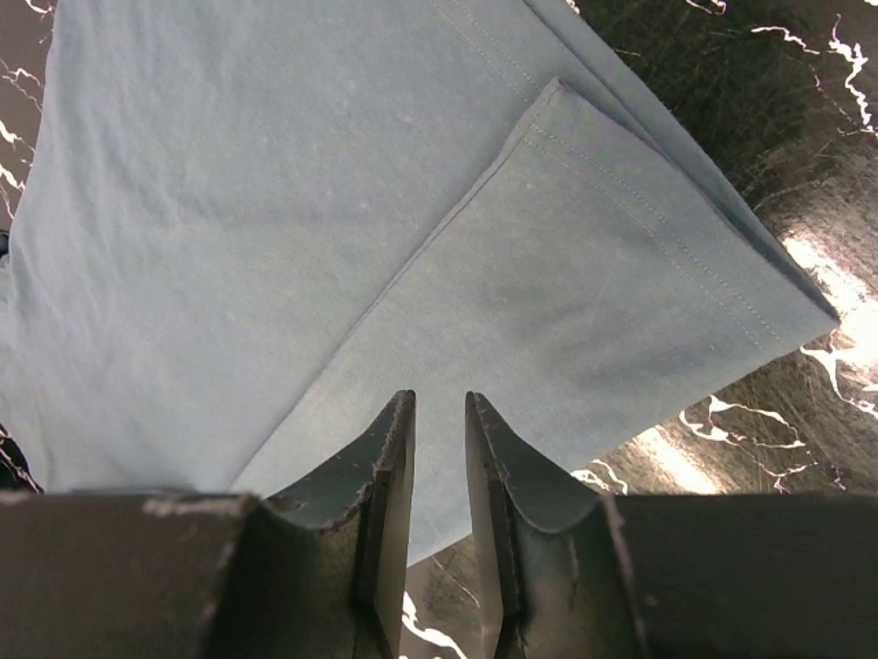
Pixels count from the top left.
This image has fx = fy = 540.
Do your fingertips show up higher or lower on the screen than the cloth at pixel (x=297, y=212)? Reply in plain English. The fingertips are lower in the photo.
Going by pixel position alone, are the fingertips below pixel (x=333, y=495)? No.
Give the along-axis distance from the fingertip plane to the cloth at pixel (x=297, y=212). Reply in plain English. Still 5.5 inches.
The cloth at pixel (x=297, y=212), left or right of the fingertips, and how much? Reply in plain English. Close to 2.8 inches left.
